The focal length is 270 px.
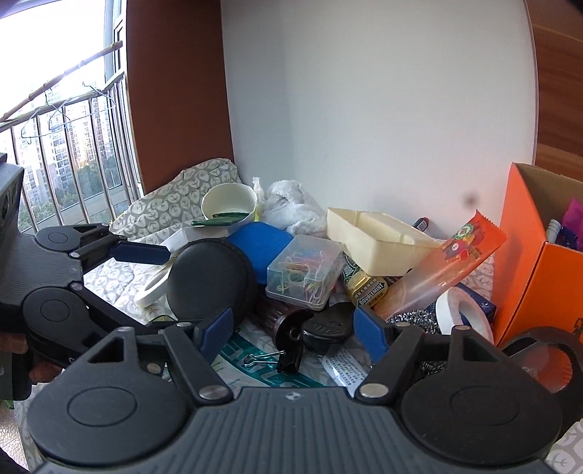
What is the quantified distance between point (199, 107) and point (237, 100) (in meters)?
0.06

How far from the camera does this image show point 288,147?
0.37 m

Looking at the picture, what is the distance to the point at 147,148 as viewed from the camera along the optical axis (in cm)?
31.3

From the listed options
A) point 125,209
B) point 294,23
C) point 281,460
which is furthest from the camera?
point 125,209

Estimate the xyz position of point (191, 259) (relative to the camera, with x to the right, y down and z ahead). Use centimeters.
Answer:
(-7.4, 1.0, 18.5)

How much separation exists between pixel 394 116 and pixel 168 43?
331mm

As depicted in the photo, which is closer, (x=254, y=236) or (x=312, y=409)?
(x=312, y=409)

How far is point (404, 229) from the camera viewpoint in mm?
210

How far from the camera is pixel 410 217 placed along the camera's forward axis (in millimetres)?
312

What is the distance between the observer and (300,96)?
324mm

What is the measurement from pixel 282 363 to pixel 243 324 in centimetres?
5.0

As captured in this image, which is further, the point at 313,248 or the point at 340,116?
the point at 340,116

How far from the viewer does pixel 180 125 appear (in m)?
0.34

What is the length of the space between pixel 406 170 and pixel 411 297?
0.631 ft

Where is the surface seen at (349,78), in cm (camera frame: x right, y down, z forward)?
(6.9, -20.2, 27.7)

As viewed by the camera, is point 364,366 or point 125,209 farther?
point 125,209

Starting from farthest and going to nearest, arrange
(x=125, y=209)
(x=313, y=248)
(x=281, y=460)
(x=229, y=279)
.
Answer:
1. (x=125, y=209)
2. (x=313, y=248)
3. (x=229, y=279)
4. (x=281, y=460)

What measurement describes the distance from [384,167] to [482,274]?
0.17 m

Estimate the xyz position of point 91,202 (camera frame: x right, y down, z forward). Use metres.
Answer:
(-0.765, -0.162, 0.796)

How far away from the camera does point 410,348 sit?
73 mm

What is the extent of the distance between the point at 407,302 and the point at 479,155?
20.2cm

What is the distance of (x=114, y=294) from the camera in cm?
23.1

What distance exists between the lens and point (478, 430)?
0.03m
